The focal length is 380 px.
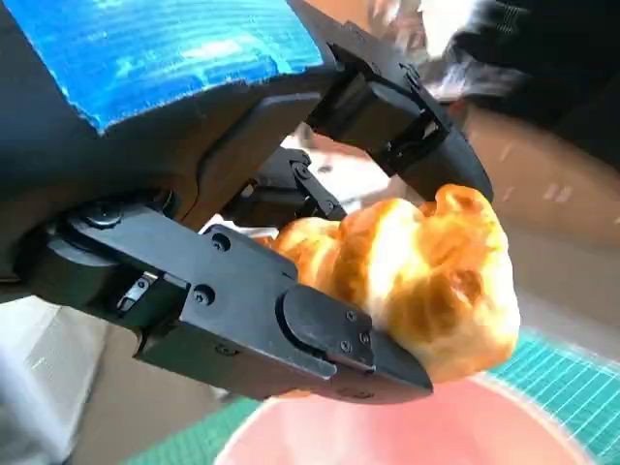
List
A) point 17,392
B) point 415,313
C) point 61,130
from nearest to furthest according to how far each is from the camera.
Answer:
point 61,130, point 415,313, point 17,392

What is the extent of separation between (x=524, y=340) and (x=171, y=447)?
0.365 metres

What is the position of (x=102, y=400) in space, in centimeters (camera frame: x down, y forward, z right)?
(49.4, 112.3, -61.7)

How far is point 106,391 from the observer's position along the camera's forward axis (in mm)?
1160

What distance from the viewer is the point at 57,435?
35.92 inches

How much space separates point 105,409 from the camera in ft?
3.557

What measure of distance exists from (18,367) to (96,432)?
0.287 m

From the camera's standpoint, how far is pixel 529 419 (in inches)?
7.82

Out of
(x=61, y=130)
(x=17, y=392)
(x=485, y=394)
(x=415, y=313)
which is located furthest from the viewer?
(x=17, y=392)

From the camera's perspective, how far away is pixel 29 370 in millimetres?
889

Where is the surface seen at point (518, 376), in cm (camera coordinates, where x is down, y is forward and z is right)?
(12.8, 34.0, 18.9)

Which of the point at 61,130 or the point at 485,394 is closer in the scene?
the point at 61,130

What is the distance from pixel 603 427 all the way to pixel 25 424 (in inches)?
42.55

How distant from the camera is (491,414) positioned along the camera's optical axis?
22.3cm

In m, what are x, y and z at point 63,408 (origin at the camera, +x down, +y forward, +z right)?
(0.448, 0.971, -0.633)

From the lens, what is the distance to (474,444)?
0.240m

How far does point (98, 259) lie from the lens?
60 mm

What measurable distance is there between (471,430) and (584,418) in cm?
11.9

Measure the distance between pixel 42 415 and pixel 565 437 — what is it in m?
1.074

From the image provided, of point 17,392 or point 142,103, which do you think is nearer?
point 142,103

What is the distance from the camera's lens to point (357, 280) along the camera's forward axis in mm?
100

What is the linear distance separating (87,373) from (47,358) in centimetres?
21.5
